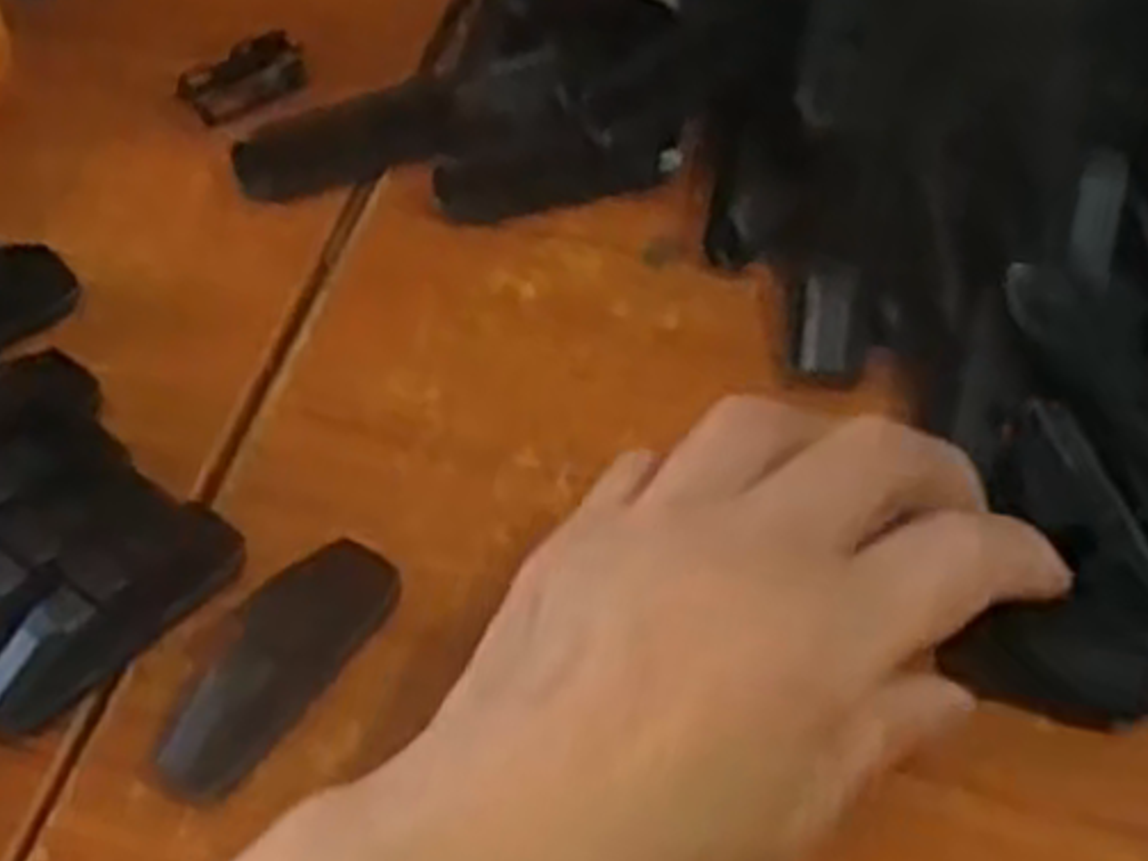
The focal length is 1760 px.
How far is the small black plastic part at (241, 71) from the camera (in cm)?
55.0
